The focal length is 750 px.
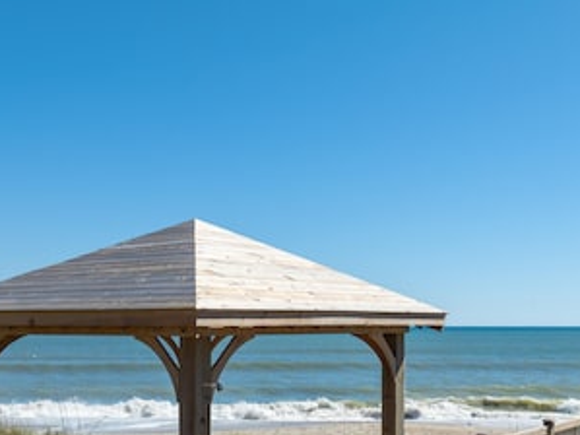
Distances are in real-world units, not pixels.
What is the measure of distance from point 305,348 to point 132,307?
71.1 meters

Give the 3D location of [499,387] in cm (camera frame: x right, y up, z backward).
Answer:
(1413, -1146, -4858)

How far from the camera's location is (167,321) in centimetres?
622

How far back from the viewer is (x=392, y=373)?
8.53 m

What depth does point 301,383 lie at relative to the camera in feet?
166

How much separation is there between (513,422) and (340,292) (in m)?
29.8

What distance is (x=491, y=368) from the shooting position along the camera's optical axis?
6110 cm

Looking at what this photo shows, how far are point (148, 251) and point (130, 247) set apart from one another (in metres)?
0.46

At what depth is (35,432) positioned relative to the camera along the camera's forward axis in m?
23.7

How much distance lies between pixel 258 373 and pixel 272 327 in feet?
165

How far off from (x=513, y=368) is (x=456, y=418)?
1065 inches

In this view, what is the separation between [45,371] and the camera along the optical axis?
5871 centimetres

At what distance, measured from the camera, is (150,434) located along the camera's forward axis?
3141 centimetres

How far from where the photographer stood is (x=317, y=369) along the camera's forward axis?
58055mm

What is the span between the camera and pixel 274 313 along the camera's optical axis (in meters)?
6.65

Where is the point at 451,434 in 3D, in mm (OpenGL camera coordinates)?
(6363, -8579, -28491)

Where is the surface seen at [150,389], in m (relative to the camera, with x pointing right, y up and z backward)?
(-8.93, -11.15, -48.45)

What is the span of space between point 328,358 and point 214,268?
2374 inches
